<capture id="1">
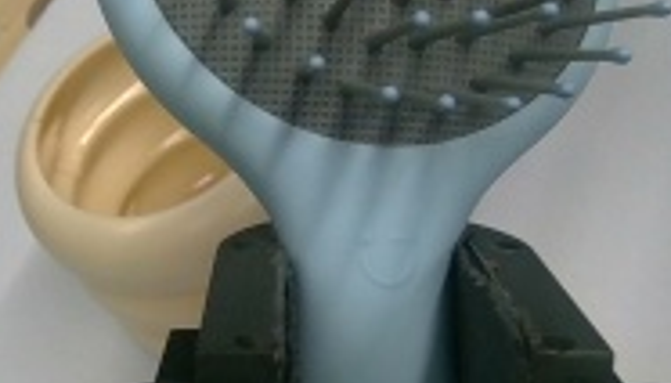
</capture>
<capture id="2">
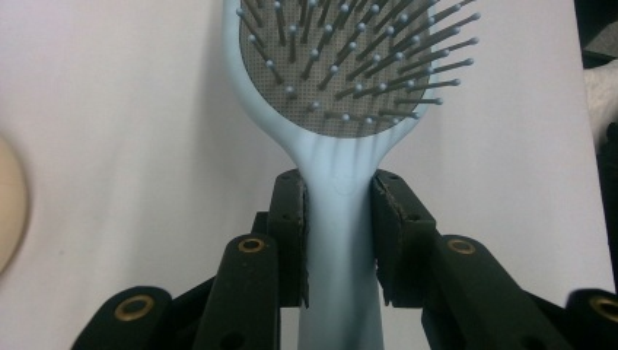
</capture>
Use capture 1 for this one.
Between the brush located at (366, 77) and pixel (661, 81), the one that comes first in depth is the brush located at (366, 77).
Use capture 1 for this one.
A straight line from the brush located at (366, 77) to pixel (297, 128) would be 10 mm long.
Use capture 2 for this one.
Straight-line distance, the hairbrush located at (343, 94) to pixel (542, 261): 136 mm.
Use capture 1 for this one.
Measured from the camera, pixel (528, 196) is 317 mm away.
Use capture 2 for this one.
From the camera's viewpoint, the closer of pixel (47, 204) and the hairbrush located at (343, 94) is the hairbrush located at (343, 94).
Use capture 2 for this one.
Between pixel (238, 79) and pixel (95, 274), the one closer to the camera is pixel (238, 79).
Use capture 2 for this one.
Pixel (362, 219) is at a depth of 90 mm.
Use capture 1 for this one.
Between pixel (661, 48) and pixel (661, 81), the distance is 18 mm.
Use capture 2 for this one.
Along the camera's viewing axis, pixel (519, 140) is 164 mm out.
